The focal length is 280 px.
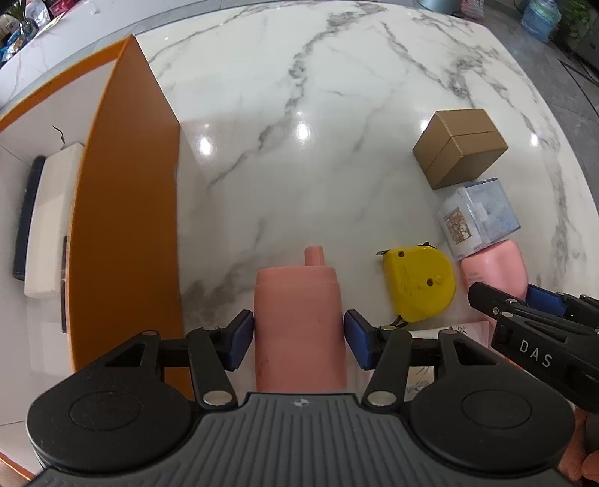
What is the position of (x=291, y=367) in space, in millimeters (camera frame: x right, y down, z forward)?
(-4, 51, 114)

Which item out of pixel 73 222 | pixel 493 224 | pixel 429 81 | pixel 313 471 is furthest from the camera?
pixel 429 81

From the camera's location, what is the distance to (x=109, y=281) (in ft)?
0.36

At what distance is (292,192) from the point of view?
218mm

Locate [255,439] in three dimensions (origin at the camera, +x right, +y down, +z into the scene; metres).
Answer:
(-0.009, 0.039, 0.047)

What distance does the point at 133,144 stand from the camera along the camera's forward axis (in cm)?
14.4

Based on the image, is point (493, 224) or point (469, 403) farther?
point (493, 224)

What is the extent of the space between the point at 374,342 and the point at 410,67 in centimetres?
31.9

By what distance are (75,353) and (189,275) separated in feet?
0.42

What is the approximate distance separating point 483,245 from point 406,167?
0.10 m

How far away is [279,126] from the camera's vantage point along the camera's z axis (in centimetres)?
23.5

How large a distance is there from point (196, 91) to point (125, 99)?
0.14 m

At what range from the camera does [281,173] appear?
22.2cm

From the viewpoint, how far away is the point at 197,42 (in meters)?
0.28

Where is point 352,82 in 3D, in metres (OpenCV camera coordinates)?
(0.054, -0.175, 0.252)

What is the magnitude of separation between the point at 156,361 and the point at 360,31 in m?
0.41

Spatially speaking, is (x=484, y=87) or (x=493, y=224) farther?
(x=484, y=87)

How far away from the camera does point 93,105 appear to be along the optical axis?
0.17 m

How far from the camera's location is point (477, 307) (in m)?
0.16

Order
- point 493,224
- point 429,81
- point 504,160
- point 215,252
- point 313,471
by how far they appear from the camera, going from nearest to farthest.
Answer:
point 313,471 < point 493,224 < point 215,252 < point 504,160 < point 429,81

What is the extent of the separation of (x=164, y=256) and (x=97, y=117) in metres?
0.11

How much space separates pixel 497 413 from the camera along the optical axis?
4.5cm

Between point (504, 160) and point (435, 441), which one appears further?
point (504, 160)
